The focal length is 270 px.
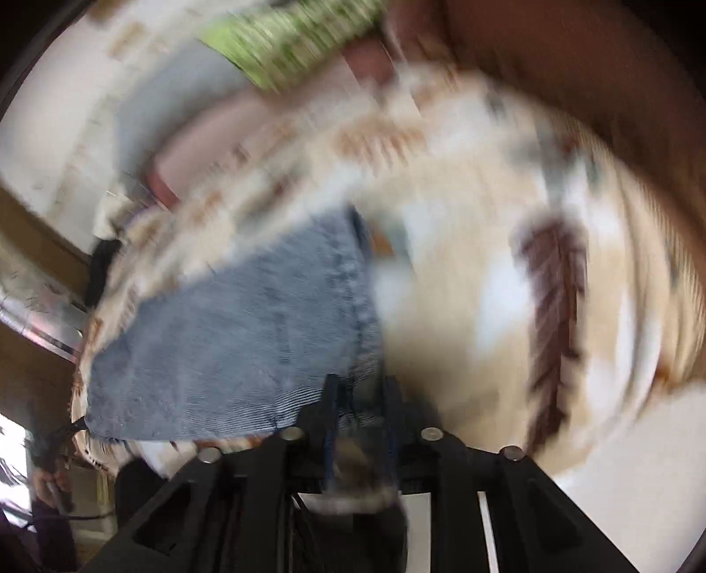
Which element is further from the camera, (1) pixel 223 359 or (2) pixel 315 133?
(2) pixel 315 133

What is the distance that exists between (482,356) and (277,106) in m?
0.696

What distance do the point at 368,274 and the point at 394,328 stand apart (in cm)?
4.8

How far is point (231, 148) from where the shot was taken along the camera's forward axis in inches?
22.84

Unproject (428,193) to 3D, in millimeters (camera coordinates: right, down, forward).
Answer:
(65, -107, 226)

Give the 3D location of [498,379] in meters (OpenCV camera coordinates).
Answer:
(0.082, 0.040, 0.139)

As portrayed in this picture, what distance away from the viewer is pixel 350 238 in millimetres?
206

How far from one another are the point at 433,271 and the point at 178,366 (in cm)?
23.4

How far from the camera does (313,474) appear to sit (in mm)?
63

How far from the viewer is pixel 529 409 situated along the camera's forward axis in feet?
0.409

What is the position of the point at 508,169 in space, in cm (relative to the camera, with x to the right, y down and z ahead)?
(14.2, -13.3, 20.1)

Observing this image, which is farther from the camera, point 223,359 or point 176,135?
point 176,135

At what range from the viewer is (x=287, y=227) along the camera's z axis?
298 millimetres

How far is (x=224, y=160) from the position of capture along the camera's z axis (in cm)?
60.4

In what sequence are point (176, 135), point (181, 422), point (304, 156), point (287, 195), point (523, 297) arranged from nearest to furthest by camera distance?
point (523, 297)
point (181, 422)
point (287, 195)
point (304, 156)
point (176, 135)

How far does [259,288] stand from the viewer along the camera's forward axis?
21.2cm

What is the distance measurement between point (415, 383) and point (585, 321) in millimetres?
117

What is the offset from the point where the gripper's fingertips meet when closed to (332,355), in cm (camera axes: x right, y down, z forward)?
(-1.6, -0.9, 3.2)

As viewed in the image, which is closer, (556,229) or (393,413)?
(393,413)

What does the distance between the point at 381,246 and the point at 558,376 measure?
163mm

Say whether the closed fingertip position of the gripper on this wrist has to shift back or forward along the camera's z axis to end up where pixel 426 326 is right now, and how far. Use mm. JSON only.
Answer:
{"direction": "forward", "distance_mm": 41}

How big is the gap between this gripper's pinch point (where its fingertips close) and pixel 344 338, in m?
0.042

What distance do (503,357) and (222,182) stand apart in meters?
0.626

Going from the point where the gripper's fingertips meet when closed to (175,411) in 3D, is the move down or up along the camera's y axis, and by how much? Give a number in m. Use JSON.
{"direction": "down", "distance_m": 0.051}

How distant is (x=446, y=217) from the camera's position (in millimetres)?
203

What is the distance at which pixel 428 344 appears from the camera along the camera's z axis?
16.4cm

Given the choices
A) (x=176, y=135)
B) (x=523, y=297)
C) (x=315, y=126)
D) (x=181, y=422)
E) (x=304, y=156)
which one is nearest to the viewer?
(x=523, y=297)
